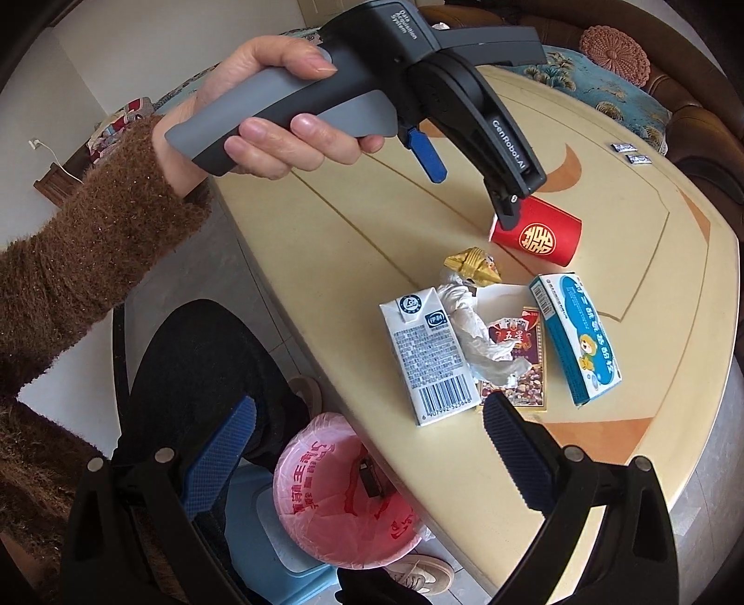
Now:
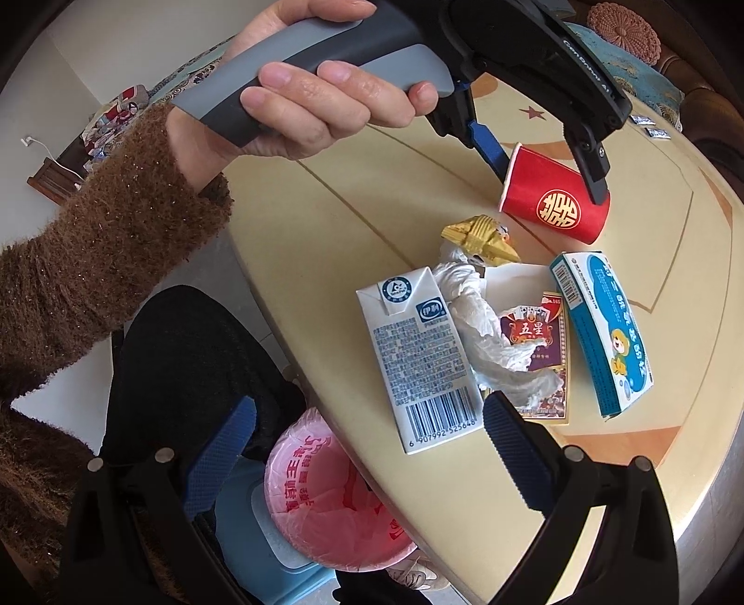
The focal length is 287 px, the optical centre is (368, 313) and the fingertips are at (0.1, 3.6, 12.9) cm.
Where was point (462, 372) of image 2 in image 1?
[460, 364]
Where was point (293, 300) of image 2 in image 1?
[316, 311]
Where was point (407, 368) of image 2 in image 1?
[419, 361]
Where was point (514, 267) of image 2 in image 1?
[500, 287]
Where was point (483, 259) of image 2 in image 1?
[474, 282]
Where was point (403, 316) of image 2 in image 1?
[415, 324]
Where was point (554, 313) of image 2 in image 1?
[532, 323]
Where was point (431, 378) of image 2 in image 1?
[437, 368]
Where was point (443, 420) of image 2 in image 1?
[447, 399]
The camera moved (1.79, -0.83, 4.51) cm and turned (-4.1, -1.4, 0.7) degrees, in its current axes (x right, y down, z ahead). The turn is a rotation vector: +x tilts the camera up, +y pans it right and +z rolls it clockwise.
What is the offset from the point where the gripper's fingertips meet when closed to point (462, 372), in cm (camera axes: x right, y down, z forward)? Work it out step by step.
Same point in image 1: (460, 364)
Lens distortion: small
With the camera's turn undone = (460, 364) rotated by (4.1, 1.4, -0.7) degrees = (467, 342)
Shift in y = 342 − 372 = -30 px
Pixels from centre = 342 − 313 = 29 px
Depth = (focal length × move down − pixels from centre × move ahead) ÷ shift = (287 × (-0.83) − 29 × 4.51) ÷ (-30) = (-238.21 − 130.79) ÷ (-30) = -369 ÷ (-30) = 12.3 cm
Right of the camera ≈ 4.3 cm
Down from the camera ≈ 2.7 cm
From the fingertips = (right, down, depth) − fingertips = (4.3, 2.7, 12.3) − (0.1, 3.6, 12.9) = (4.2, -0.9, -0.6) cm
Would closing now pinch that exact spot? maybe
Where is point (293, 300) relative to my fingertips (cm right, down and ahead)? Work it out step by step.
Same point in image 1: (316, 311)
Lens distortion: small
With the camera's turn undone = (316, 311) rotated by (4.1, 1.4, -0.7) degrees = (323, 291)
Shift in x = 323 − 293 = 30 px
Pixels from centre = 323 − 368 = -45 px
Depth = (focal length × move right − pixels from centre × move ahead) ÷ shift = (287 × 1.79 − (-45) × 4.51) ÷ 30 = (513.73 − (-202.95)) ÷ 30 = 716.68 ÷ 30 = 23.9 cm
Right of the camera ≈ -6.4 cm
Down from the camera ≈ -1.2 cm
From the fingertips = (right, down, depth) − fingertips = (-6.4, -1.2, 23.9) − (0.1, 3.6, 12.9) = (-6.5, -4.8, 11.0) cm
Would closing now pinch that exact spot? no
